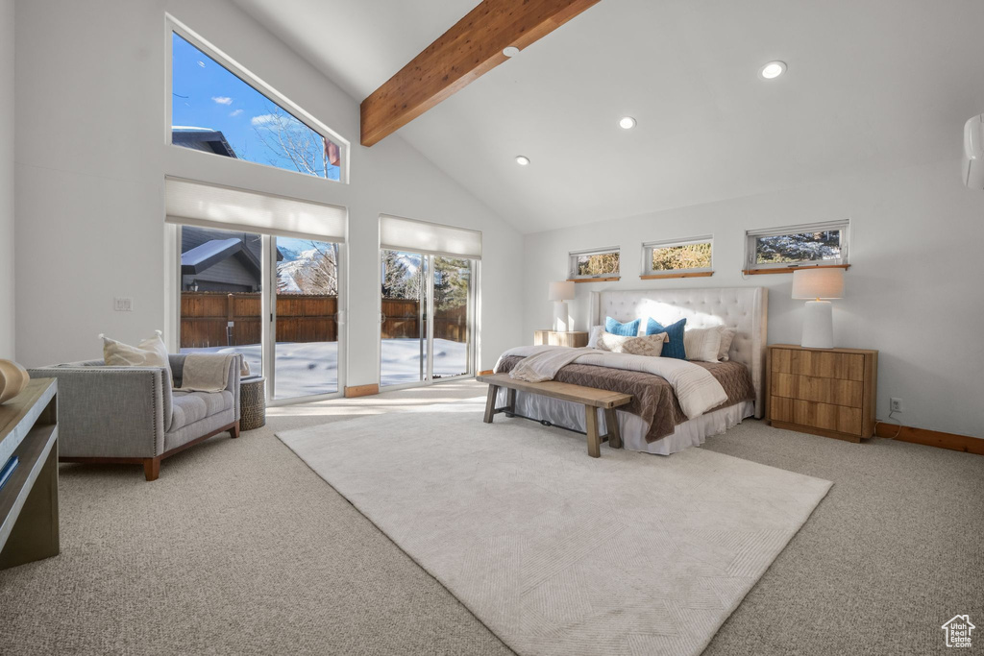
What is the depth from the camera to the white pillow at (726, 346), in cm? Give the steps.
Edges: (728, 327), (725, 361)
Physical span parallel to the image plane ~ 34.0 cm
Span in the image = sqrt((728 - 725)**2 + (361 - 327)**2) = 34 px
Focal length ~ 450 px
Depth = focal length * physical span / span in the image = 450 * 34.0 / 34 = 450.0 cm
